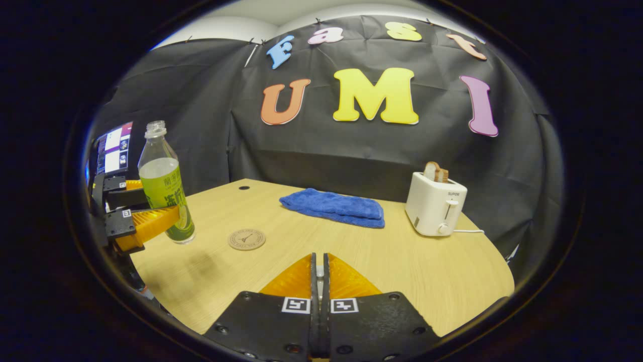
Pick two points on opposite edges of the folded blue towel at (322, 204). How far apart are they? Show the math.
True span ≈ 35.4 cm
Edge pixels: (280, 197), (384, 216)
Span in the image = √((384 − 280)² + (216 − 197)²) = 106 px
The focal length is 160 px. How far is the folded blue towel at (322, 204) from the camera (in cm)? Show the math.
Depth = focal length × true span ÷ span in the image = 160 × 35.4 ÷ 106 = 53.4 cm
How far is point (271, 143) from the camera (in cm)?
78.8
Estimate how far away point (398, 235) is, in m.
0.39
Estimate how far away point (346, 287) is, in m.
0.09
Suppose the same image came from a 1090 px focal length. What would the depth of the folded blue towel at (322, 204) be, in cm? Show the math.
Depth = focal length × true span ÷ span in the image = 1090 × 35.4 ÷ 106 = 364.0 cm
